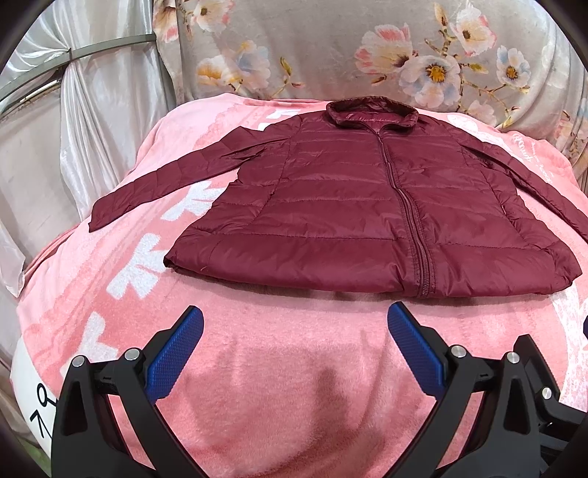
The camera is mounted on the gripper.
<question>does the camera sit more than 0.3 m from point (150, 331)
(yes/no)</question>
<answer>no</answer>
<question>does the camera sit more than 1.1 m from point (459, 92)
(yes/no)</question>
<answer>no</answer>
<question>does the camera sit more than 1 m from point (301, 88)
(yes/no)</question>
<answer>no</answer>
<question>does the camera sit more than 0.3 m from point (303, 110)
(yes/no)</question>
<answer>yes</answer>
